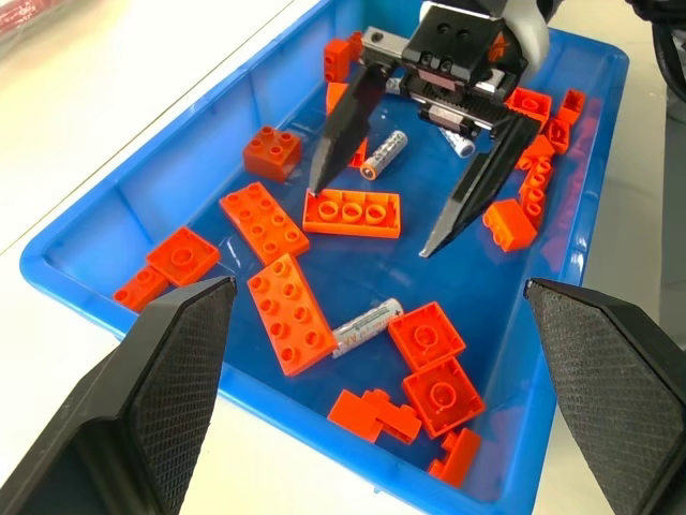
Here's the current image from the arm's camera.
The real width of the orange brick @ (296, 326) is roughly 1.1 in.
The camera is separated from the orange brick @ (296, 326) by 8.6 in.
